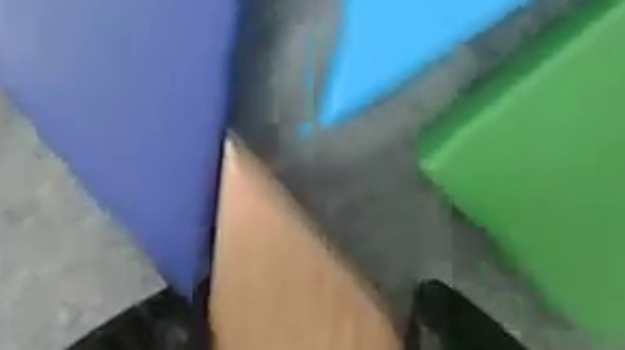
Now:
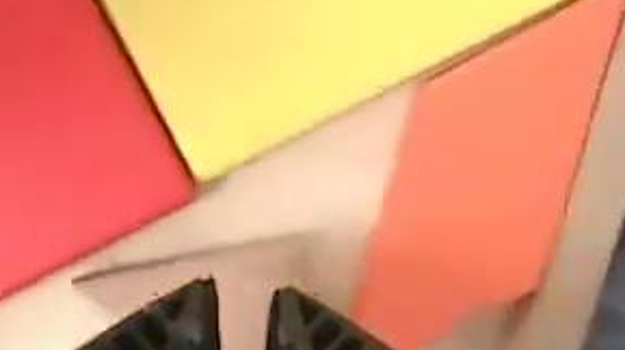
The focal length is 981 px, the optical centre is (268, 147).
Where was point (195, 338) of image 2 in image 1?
on the gripper
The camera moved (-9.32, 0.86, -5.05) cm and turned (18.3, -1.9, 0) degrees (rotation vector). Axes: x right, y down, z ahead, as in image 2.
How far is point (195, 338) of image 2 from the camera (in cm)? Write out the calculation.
Same point in image 1: it moves with the camera, so can't triangulate
Depth ≈ 11.0 cm
